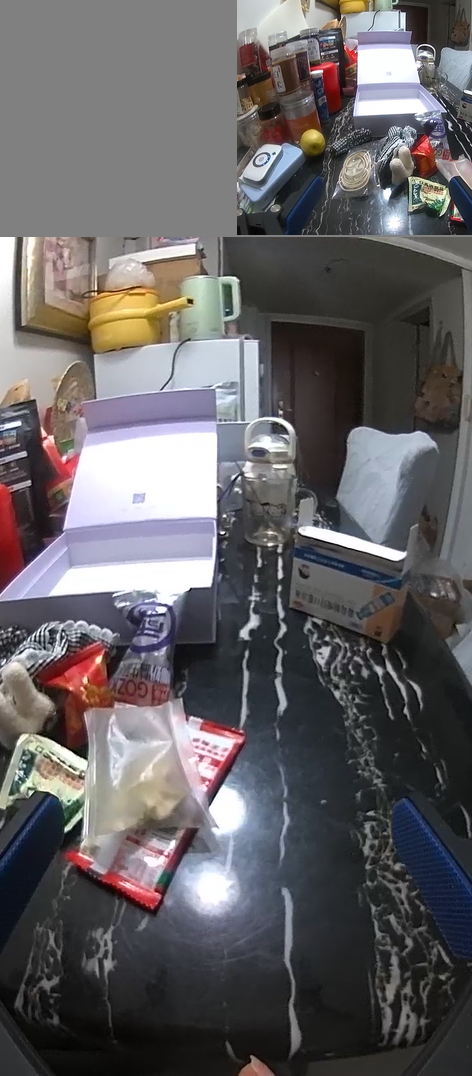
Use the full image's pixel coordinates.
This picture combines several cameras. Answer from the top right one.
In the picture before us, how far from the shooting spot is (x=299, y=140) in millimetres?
345

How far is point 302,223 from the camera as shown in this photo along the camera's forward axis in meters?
0.070

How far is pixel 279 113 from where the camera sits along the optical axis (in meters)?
0.322

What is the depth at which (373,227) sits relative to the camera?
16.9 cm

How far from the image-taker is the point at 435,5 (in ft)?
8.406

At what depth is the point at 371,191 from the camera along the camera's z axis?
0.216 metres

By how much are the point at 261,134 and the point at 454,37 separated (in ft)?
8.737

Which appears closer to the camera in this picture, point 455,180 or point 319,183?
point 455,180

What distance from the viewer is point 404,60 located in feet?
1.764

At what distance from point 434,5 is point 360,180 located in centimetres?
420.6

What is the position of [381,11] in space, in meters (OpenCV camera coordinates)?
(0.168, -0.838, 0.972)

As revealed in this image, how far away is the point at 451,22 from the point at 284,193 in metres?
3.553

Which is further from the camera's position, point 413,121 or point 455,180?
point 413,121

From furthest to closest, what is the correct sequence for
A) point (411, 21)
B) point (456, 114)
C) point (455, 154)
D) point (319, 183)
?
1. point (411, 21)
2. point (456, 114)
3. point (455, 154)
4. point (319, 183)

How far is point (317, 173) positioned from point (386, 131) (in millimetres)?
176

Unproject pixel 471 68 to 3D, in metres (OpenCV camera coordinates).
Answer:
(0.547, -0.256, 0.545)

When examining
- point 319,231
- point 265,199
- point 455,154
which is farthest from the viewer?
point 455,154

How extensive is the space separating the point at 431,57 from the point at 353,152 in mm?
583

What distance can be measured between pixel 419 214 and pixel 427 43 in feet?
13.660

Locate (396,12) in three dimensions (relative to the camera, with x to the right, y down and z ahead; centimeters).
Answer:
(28.3, -83.9, 95.9)

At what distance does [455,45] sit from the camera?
6.524ft

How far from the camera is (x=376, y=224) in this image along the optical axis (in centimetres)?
17.1

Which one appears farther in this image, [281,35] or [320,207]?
[281,35]
